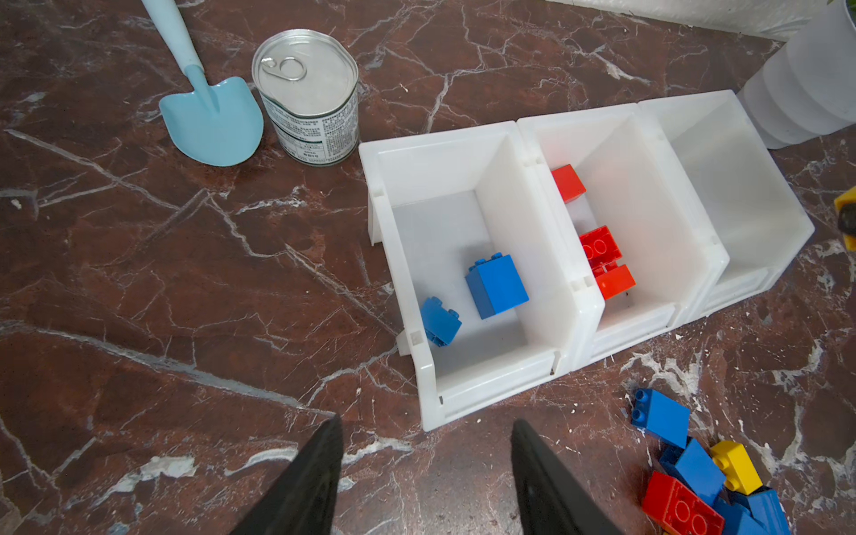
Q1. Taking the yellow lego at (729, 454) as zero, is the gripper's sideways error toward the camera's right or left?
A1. left

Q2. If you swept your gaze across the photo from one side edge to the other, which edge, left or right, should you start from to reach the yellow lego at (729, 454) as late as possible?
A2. left

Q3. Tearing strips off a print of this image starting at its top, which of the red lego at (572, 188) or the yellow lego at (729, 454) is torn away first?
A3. the red lego

